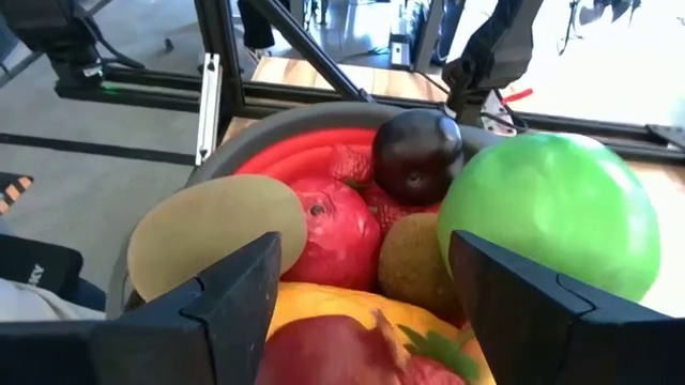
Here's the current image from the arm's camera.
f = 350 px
Imagine wiping the image blank with a sideways stroke beginning at the right border. Does the green ball at (546, 209) vanish ahead of the centre point? yes
If a card slides sideways across the lens and the green ball at (546, 209) is still visible after the red apple at (333, 231) is hidden, which side did the card come from, left or right? left
Is it correct to say that the green ball at (546, 209) sits farther from the camera than the brown kiwi at (412, 266)? no
Would the lens need a shorter focus distance for the green ball at (546, 209) than for the brown kiwi at (412, 266)? yes
